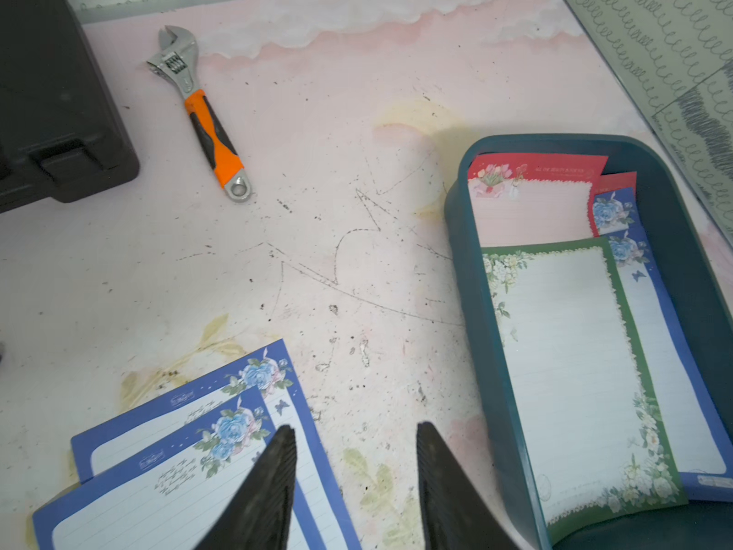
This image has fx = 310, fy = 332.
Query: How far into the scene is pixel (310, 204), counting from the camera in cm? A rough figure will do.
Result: 31 centimetres.
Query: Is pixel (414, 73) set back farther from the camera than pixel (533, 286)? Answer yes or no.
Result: Yes.
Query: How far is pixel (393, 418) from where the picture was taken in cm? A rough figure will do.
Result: 28 centimetres.
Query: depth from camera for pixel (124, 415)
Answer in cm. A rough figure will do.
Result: 24 centimetres.
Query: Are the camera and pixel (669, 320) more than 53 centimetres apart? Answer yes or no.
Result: No.
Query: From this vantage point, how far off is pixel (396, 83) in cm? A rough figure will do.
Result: 37 centimetres.
